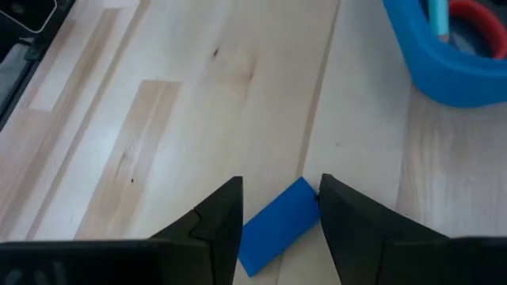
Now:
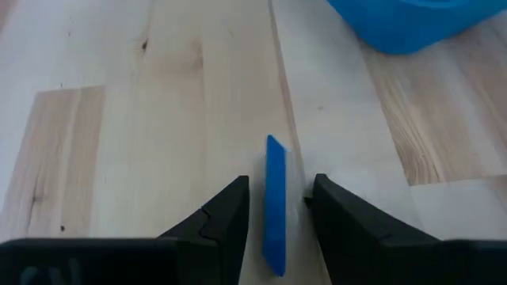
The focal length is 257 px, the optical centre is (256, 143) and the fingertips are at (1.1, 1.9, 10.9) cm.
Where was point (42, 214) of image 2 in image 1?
[124, 167]
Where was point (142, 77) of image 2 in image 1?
[207, 80]
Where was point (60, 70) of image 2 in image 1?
[159, 63]
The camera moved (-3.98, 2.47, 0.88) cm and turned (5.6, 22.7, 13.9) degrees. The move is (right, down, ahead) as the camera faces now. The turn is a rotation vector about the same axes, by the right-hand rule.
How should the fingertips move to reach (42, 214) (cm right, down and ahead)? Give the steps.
Same point in image 1: (124, 167)
Lens distortion: small
Corrected for the turn = (124, 167) rotated by (-5.6, -22.7, -13.9) degrees = (-35, 266)
Disparity in x = -35 − 42 = -77 px
Pixels from centre = -35 − 256 = -291 px
Depth = (focal length × move right − pixels from centre × move ahead) / disparity = (257 × (-3.98) − (-291) × 0.88) / (-77) = (-1022.86 − (-256.08)) / (-77) = -766.78 / (-77) = 10.0 cm
Right of the camera ≈ -8.5 cm
Down from the camera ≈ 2.8 cm
From the fingertips = (right, down, depth) − fingertips = (-8.5, 2.8, 10.0) − (1.1, 1.9, 10.9) = (-9.6, 0.9, -0.9) cm
Would closing now pinch that exact spot? no
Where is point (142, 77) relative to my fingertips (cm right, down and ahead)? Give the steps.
Same point in image 1: (207, 80)
Lens distortion: small
Corrected for the turn = (207, 80) rotated by (-5.6, -22.7, -13.9) degrees = (75, 127)
Disparity in x = 75 − 142 = -67 px
Pixels from centre = 75 − 256 = -181 px
Depth = (focal length × move right − pixels from centre × move ahead) / disparity = (257 × (-3.98) − (-181) × 0.88) / (-67) = (-1022.86 − (-159.28)) / (-67) = -863.58 / (-67) = 12.9 cm
Right of the camera = (x − centre x) × depth / focal length = (142 − 256) × 12.9 / 257 = -5.7 cm
Down from the camera = (y − centre y) × depth / focal length = (77 − 143) × 12.9 / 257 = -3.3 cm
From the fingertips = (right, down, depth) − fingertips = (-5.7, -3.3, 12.9) − (1.1, 1.9, 10.9) = (-6.8, -5.2, 2.0) cm
Would closing now pinch that exact spot? no
